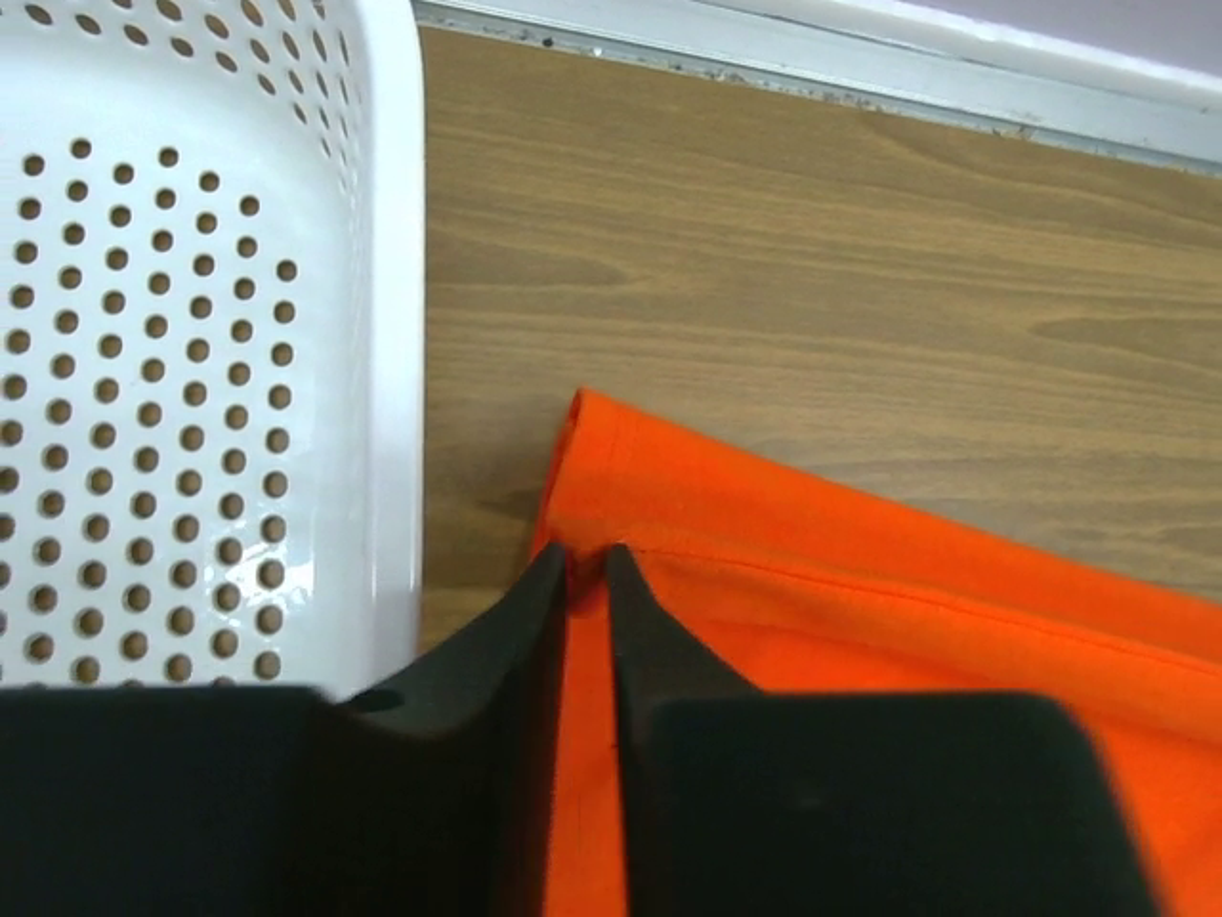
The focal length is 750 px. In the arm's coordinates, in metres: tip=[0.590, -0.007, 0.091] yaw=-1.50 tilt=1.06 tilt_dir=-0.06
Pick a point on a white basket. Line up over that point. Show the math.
White basket: at (214, 157)
Where the gripper would land: (546, 561)
Offset right in the picture ≈ -0.093 m
Offset up in the picture ≈ 0.111 m
Picture right, in the arm's axes = (cos(yaw), sin(yaw)) = (cos(-1.50), sin(-1.50)) = (0.071, -0.997)
Picture up, in the arm's axes = (-sin(yaw), cos(yaw)) = (0.997, 0.071)
Move = offset right × picture right + offset up × picture up = -0.093 × (0.071, -0.997) + 0.111 × (0.997, 0.071) = (0.104, 0.101) m
New position = tip + move = (0.590, -0.007) + (0.104, 0.101) = (0.694, 0.094) m
Length of the move = √(0.104² + 0.101²) = 0.145 m
Lined up to begin with (within 0.02 m)? 0.145 ≥ 0.02, so no
